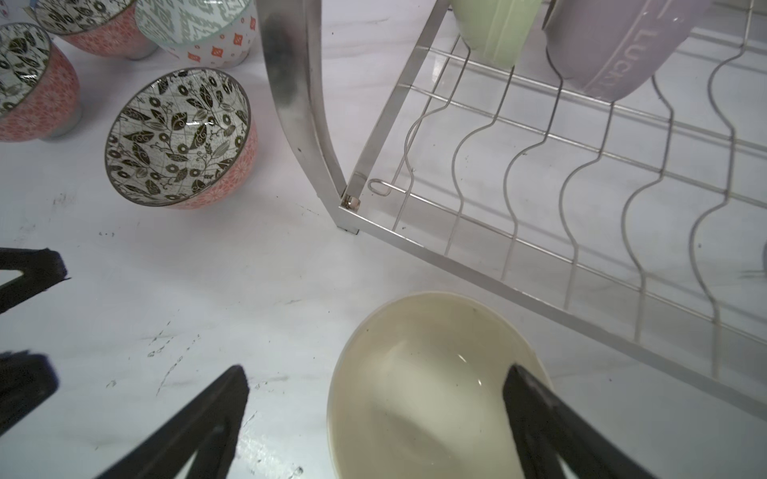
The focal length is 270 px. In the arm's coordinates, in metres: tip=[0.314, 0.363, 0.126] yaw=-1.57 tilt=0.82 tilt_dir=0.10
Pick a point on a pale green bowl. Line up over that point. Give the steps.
Pale green bowl: pixel (494, 28)
Where the gripper would land: (386, 352)
Offset right in the picture ≈ 0.081 m
Offset up in the picture ≈ 0.191 m
Picture right, in the arm's axes = (cos(yaw), sin(yaw)) = (cos(-1.57), sin(-1.57)) = (0.001, -1.000)
Picture up, in the arm's axes = (-sin(yaw), cos(yaw)) = (1.000, 0.001)
Move = offset right × picture right + offset up × picture up = 0.081 × (0.001, -1.000) + 0.191 × (1.000, 0.001) = (0.191, -0.081) m
New position = tip + move = (0.314, 0.363) + (0.191, -0.081) = (0.505, 0.282) m
Length of the move = √(0.191² + (-0.081)²) = 0.207 m
Lined up before moving (within 0.02 m)? 0.207 ≥ 0.02, so no
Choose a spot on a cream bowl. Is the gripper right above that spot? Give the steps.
Cream bowl: pixel (424, 386)
Where the gripper would land: (386, 352)
Offset right in the picture ≈ 0.027 m
Offset up in the picture ≈ -0.021 m
Picture right, in the arm's axes = (cos(yaw), sin(yaw)) = (cos(-1.57), sin(-1.57)) = (0.001, -1.000)
Picture up, in the arm's axes = (-sin(yaw), cos(yaw)) = (1.000, 0.001)
Move = offset right × picture right + offset up × picture up = 0.027 × (0.001, -1.000) + (-0.021) × (1.000, 0.001) = (-0.021, -0.027) m
New position = tip + move = (0.314, 0.363) + (-0.021, -0.027) = (0.293, 0.336) m
Length of the move = √((-0.021)² + (-0.027)²) = 0.034 m
Lined up (within 0.02 m)? 0.034 ≥ 0.02, so no
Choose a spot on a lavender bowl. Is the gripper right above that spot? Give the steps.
Lavender bowl: pixel (614, 44)
Where the gripper would land: (386, 352)
Offset right in the picture ≈ 0.142 m
Offset up in the picture ≈ 0.161 m
Picture right, in the arm's axes = (cos(yaw), sin(yaw)) = (cos(-1.57), sin(-1.57)) = (0.001, -1.000)
Picture up, in the arm's axes = (-sin(yaw), cos(yaw)) = (1.000, 0.001)
Move = offset right × picture right + offset up × picture up = 0.142 × (0.001, -1.000) + 0.161 × (1.000, 0.001) = (0.161, -0.142) m
New position = tip + move = (0.314, 0.363) + (0.161, -0.142) = (0.475, 0.221) m
Length of the move = √(0.161² + (-0.142)²) = 0.215 m
Lined up (within 0.02 m)? 0.215 ≥ 0.02, so no
